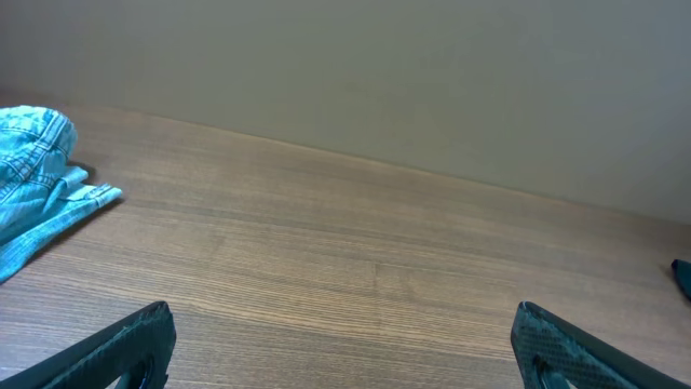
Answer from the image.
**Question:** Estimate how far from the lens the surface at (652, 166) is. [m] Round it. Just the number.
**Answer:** 0.64

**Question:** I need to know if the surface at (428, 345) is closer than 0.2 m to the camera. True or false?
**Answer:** false

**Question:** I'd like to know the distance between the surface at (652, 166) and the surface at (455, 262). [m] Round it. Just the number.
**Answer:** 0.50

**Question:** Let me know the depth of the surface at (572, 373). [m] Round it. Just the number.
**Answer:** 0.07

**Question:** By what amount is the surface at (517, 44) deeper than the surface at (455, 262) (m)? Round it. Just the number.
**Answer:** 0.10

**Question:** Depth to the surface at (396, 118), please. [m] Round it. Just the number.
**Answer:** 0.59

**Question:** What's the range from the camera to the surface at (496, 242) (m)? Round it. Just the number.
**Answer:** 0.48

